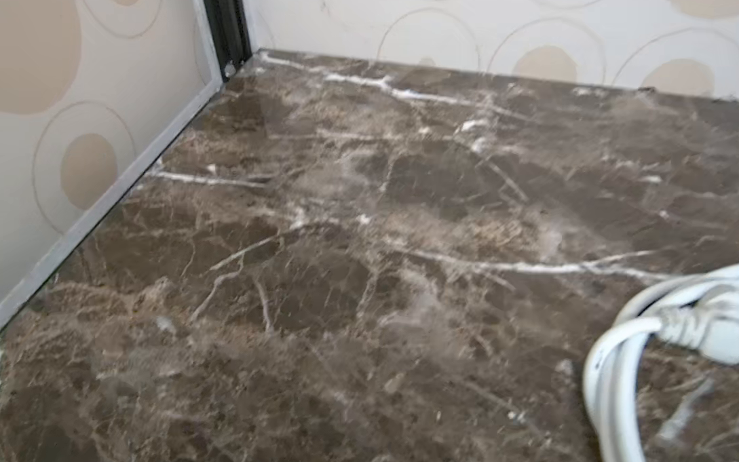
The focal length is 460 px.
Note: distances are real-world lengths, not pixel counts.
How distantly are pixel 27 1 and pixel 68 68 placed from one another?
48 millimetres

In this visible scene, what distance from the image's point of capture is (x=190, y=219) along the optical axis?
0.298 m

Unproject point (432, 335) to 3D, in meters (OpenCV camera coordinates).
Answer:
(0.032, 0.051, 0.239)

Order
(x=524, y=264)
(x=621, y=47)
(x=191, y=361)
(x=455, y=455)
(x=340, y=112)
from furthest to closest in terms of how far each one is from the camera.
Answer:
(x=621, y=47) > (x=340, y=112) > (x=524, y=264) > (x=191, y=361) > (x=455, y=455)

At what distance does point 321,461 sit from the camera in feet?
0.644

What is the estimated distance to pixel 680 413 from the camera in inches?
8.40

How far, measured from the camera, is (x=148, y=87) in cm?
40.7

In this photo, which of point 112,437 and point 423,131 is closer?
point 112,437

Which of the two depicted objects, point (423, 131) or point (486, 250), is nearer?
point (486, 250)

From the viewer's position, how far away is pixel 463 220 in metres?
0.295

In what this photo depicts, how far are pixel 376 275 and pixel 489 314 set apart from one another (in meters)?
0.065

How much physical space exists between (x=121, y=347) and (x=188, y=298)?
41 mm

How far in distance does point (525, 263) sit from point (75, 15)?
1.152 feet

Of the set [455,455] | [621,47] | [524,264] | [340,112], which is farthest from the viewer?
[621,47]

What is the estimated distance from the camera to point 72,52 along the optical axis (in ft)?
1.064

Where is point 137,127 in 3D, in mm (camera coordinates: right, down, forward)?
(-212, -87, 401)

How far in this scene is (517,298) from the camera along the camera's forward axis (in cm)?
25.5

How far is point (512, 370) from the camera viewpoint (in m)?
0.226

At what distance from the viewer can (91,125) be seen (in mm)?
352

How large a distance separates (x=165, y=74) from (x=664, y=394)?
0.445 meters

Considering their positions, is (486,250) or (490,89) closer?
(486,250)

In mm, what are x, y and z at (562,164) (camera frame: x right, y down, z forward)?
(135, -44, 333)

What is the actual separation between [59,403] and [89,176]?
203mm
